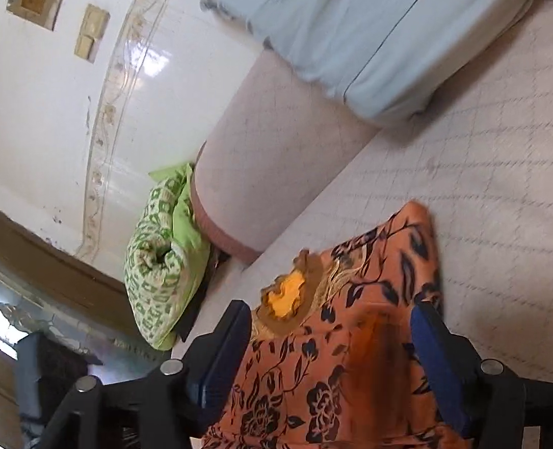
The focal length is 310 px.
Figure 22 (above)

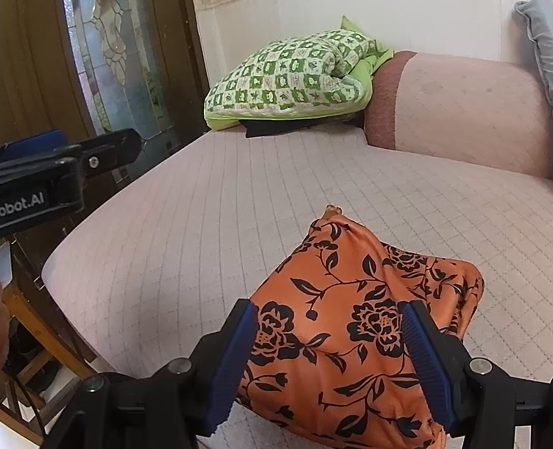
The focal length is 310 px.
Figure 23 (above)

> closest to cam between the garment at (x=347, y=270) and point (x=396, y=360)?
Point (x=396, y=360)
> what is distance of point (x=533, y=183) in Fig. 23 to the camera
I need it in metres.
0.470 m
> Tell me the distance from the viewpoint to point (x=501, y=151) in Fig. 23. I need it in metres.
0.538 m
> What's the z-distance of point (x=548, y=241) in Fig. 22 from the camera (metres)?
0.134 m
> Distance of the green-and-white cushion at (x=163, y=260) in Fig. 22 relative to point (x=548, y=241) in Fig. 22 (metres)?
0.701 m
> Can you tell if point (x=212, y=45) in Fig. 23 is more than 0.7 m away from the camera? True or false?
True
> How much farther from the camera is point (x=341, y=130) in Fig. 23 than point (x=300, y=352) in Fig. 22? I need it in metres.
0.508 m
